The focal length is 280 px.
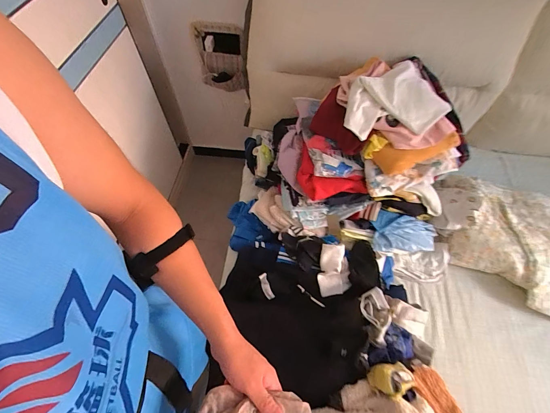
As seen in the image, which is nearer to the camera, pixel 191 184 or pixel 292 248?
pixel 292 248

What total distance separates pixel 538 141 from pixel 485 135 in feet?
0.591

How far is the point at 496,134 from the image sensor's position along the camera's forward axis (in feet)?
3.799

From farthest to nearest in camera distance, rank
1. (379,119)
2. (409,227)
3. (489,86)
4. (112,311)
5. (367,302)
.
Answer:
(489,86), (409,227), (379,119), (367,302), (112,311)

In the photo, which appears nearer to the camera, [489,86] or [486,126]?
[489,86]

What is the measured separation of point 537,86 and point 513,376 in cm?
94.8

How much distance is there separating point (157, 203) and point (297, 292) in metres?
0.493

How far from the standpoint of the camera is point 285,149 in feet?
3.277

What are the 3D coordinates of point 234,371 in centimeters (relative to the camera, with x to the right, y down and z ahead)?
(-5.5, 22.3, 38.1)

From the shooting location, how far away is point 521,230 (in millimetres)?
912

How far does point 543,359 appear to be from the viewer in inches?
32.72

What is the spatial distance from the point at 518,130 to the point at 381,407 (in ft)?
3.769

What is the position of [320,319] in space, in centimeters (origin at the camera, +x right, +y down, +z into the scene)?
(11.1, 27.7, 69.3)

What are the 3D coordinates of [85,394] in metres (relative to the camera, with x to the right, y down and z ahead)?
(-0.142, 0.141, 0.212)

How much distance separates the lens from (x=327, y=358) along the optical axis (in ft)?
2.170

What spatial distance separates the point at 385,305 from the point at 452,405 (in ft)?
0.934

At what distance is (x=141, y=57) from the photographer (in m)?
1.229

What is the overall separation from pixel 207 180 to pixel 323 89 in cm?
110.9

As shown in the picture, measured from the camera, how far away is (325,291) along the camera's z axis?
2.642 ft

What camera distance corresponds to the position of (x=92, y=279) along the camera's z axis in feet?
0.757

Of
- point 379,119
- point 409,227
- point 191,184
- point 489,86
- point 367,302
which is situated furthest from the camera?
point 191,184

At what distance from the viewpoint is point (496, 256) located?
2.927ft

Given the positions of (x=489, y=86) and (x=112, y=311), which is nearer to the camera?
(x=112, y=311)
